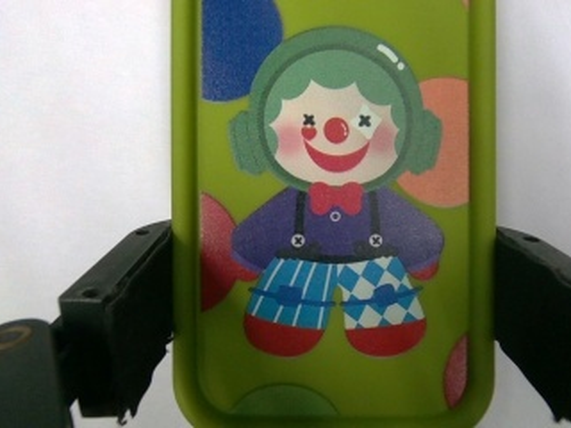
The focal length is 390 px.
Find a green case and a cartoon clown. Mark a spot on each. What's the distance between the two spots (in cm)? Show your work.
Green case: pixel (334, 161), depth: about 8.3 cm
Cartoon clown: pixel (336, 129), depth: about 8.3 cm
Difference in the image plane: about 0.7 cm
Depth difference = 8.3 - 8.3 = 0.0 cm
Straight-line distance = sqrt(difference in the image plane^2 + depth difference^2) = sqrt(0.7^2 + 0.0^2) = 0.7 cm
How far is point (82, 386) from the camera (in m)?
0.061
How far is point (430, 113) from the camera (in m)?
0.083
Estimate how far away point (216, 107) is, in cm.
8.3
